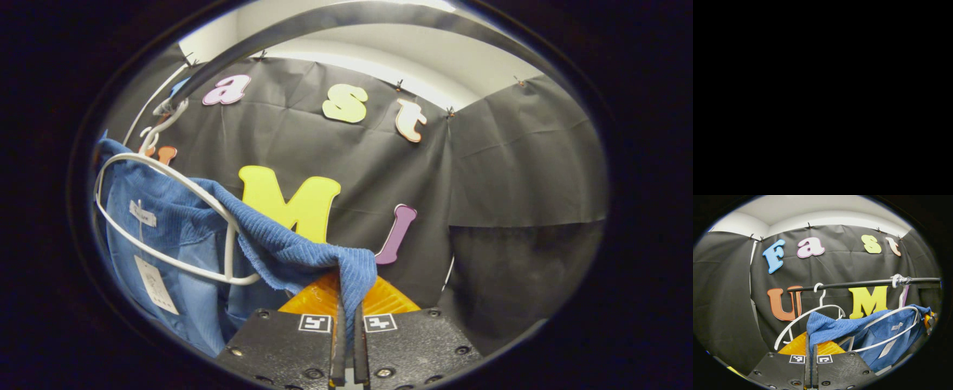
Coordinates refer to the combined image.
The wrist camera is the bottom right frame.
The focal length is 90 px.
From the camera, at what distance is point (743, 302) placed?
0.435 meters

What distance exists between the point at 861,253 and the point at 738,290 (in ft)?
3.207

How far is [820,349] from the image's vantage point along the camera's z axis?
8.1 cm

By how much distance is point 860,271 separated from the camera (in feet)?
1.795

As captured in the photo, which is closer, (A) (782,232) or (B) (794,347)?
(B) (794,347)

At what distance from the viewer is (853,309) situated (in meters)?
0.555

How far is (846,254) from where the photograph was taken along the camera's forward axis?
0.554 meters

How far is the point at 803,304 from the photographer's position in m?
0.559

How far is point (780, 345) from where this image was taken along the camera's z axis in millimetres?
575

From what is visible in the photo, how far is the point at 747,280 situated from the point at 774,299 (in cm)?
31.0

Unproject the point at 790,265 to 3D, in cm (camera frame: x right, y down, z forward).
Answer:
(-22.7, -22.5, 56.2)

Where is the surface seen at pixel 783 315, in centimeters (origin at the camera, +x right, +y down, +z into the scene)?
(-27.8, 19.1, 55.0)

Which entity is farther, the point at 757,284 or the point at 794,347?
the point at 757,284

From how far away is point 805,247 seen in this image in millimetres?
556

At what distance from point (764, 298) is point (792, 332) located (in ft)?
1.236

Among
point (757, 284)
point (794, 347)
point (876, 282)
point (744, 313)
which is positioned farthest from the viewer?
point (757, 284)

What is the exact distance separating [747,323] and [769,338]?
26.8 cm
